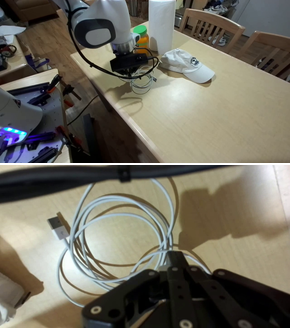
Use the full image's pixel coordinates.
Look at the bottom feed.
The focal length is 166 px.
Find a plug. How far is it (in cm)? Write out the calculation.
Position in the image: (58, 228)
Opposite edges: (53, 217), (63, 238)
Span in the image = sqrt((63 - 53)^2 + (238 - 217)^2) = 23 px
Actual span: about 2.6 cm
Depth = focal length * actual span / span in the image = 166 * 2.6 / 23 = 18.8 cm
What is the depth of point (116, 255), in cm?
20.3
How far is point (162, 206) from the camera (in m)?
0.18
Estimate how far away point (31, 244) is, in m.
0.20
